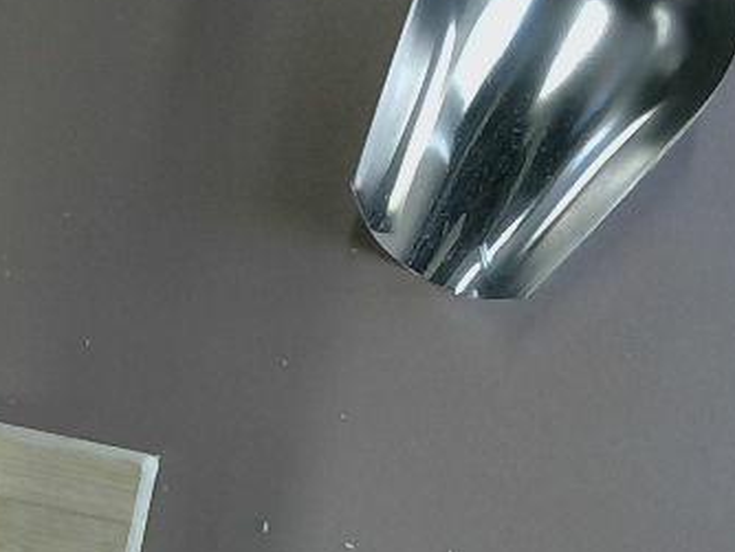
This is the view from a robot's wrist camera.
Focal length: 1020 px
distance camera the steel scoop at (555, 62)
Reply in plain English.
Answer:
The distance between the lens and the steel scoop at (555, 62) is 322 mm.
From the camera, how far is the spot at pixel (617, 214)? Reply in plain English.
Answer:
The photo places the spot at pixel (617, 214) at a depth of 342 mm.
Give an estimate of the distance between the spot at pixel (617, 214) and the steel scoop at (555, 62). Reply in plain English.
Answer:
The distance from the spot at pixel (617, 214) to the steel scoop at (555, 62) is 57 mm.
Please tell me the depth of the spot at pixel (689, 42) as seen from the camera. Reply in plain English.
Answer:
Along the camera's viewing axis, the spot at pixel (689, 42) is 312 mm out.
